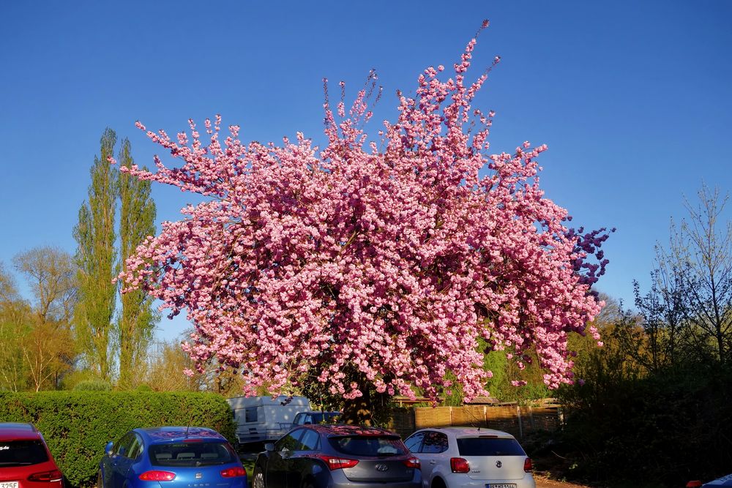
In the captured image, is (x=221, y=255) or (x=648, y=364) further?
(x=648, y=364)

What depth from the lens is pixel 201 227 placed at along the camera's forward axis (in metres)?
13.8

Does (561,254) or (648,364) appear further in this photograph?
(648,364)

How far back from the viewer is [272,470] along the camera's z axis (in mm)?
11359

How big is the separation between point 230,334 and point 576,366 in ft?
31.9

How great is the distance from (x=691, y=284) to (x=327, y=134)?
12.3 metres

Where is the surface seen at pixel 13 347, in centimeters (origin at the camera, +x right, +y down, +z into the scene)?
(-2293, 676, 4172)

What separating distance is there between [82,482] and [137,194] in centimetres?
1829

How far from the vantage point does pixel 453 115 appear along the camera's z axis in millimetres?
14836

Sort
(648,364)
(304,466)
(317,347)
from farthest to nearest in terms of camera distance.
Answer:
(648,364) → (317,347) → (304,466)

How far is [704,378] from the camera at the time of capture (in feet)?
44.2

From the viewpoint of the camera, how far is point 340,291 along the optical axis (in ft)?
41.6

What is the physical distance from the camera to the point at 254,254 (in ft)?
46.0

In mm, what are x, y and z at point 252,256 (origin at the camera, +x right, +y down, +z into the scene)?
(-2538, 277, 14297)

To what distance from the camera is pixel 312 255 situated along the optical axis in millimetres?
12992

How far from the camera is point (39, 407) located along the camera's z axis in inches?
625

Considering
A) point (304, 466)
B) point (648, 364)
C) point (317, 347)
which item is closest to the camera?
point (304, 466)

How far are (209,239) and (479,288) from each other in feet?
19.6

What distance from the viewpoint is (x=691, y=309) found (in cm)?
1955

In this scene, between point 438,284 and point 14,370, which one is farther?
point 14,370

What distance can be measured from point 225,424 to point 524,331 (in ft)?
31.1

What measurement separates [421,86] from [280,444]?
28.1 feet

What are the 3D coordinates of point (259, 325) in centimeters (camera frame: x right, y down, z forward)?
(-209, 161, 1257)
